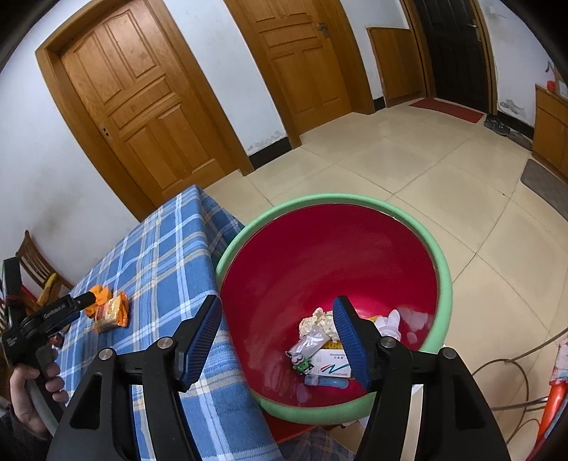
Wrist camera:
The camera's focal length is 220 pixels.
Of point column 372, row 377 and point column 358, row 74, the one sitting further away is point column 358, row 74.
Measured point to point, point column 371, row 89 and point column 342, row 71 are 0.32 metres apart.
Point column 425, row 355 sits 0.07 metres from the camera.
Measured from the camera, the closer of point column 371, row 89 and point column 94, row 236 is point column 94, row 236.
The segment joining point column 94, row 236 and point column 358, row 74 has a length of 2.63 metres.
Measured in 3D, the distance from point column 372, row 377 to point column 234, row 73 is 1.61 metres.
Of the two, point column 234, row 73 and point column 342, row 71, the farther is point column 342, row 71.
